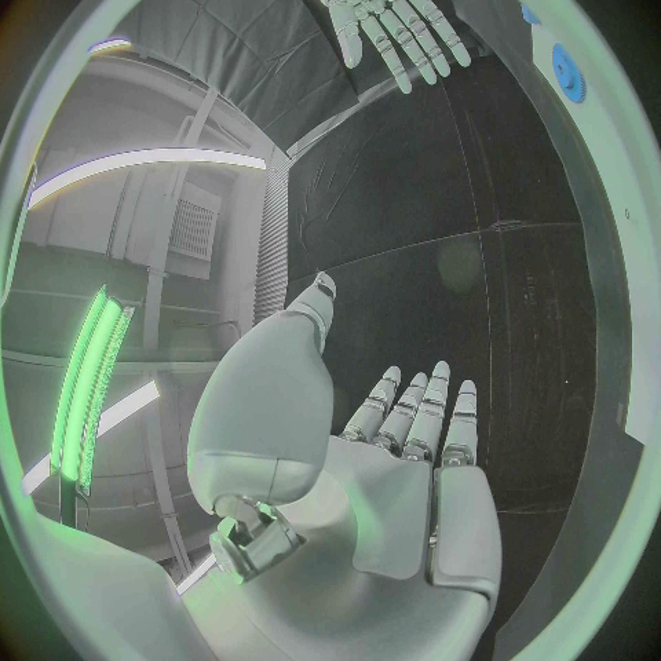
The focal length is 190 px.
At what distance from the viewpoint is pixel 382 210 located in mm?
709

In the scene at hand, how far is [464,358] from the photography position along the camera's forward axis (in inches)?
18.80

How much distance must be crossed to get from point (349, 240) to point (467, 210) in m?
0.511

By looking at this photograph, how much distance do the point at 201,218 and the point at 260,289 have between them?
3.040ft

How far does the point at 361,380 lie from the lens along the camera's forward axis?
2.381ft

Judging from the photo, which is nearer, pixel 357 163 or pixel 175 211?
pixel 357 163

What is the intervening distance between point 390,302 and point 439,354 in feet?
0.771

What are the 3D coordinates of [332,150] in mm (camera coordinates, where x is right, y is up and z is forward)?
(-4, 885, 933)

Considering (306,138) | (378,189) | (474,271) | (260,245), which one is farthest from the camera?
(260,245)

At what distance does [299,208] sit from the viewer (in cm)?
112.0

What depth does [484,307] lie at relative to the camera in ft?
1.455

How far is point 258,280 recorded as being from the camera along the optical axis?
1.477 metres

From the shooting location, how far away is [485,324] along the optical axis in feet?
1.441

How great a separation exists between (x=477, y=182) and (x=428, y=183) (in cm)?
18.2

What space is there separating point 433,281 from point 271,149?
6.748ft

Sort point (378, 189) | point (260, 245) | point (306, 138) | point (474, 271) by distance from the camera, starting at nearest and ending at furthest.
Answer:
point (474, 271)
point (378, 189)
point (306, 138)
point (260, 245)

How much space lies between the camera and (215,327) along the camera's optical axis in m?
1.638

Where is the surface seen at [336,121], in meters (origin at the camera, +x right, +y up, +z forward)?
(0.023, 1.098, 0.923)

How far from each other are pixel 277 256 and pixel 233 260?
0.688 metres

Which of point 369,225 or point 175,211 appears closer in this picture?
point 369,225

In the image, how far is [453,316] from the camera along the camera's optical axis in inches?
20.11

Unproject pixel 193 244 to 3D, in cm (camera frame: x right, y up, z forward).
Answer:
(-131.3, 66.7, 139.8)

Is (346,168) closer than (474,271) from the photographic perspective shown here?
No
